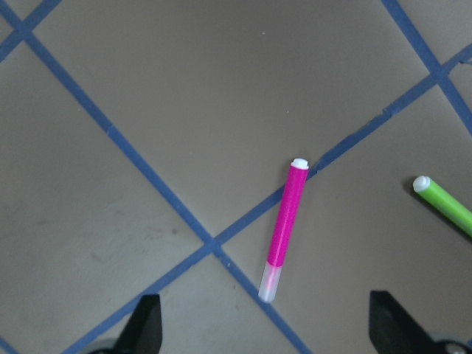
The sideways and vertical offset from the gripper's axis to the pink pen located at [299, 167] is 3.8 centimeters to the right and 5.1 centimeters up.
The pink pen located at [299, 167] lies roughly 14.4 centimeters from the fingertips.
